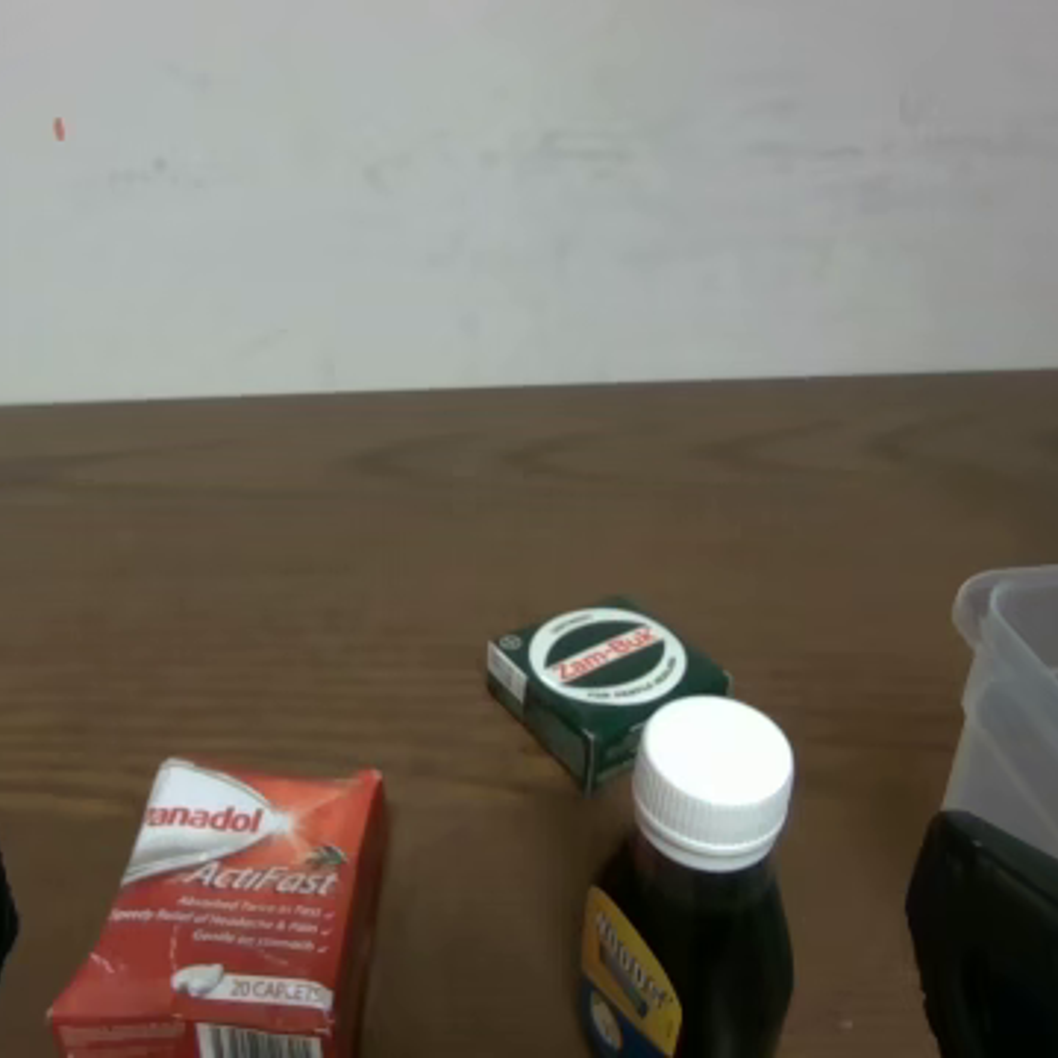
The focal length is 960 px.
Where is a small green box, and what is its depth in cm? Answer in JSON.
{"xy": [595, 665], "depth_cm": 34.3}
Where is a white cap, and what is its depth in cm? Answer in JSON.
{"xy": [712, 780], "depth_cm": 18.1}
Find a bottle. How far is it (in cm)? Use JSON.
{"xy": [686, 959], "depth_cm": 19.8}
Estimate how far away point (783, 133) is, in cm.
54.2
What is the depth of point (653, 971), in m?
0.21
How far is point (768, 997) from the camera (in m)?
0.20
